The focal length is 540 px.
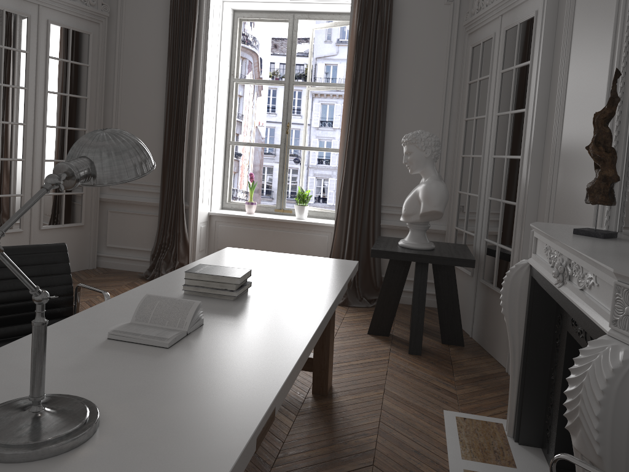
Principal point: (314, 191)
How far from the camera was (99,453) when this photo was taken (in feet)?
3.79

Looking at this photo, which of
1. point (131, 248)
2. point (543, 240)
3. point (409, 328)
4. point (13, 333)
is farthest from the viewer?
point (131, 248)

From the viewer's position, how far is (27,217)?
5199 mm

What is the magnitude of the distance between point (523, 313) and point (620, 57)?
57.4 inches

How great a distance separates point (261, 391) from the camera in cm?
151

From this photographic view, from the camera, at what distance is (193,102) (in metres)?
5.74

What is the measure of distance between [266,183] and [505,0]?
5.69 metres

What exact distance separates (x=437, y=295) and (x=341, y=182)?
5.13ft

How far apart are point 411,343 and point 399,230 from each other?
1586 millimetres

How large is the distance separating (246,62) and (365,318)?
5.62m

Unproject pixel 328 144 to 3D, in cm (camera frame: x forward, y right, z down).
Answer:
(910, 23, -79)

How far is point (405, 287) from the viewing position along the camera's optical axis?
544 cm

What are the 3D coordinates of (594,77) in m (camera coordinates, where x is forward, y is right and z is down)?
(3.12, 1.61, -0.66)

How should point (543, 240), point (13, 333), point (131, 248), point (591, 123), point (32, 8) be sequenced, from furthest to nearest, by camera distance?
point (131, 248) > point (32, 8) > point (591, 123) > point (543, 240) > point (13, 333)

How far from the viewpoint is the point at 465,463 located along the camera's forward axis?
102 inches

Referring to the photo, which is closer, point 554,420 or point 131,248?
point 554,420

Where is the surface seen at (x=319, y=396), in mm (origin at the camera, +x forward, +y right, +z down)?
(3209, 31, 1206)

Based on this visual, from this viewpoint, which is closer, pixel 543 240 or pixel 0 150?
pixel 543 240

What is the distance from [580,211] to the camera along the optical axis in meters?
3.17

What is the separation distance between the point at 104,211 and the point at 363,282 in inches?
117

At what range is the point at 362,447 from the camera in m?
2.67

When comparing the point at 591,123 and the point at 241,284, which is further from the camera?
the point at 591,123

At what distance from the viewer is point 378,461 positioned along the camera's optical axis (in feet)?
8.37
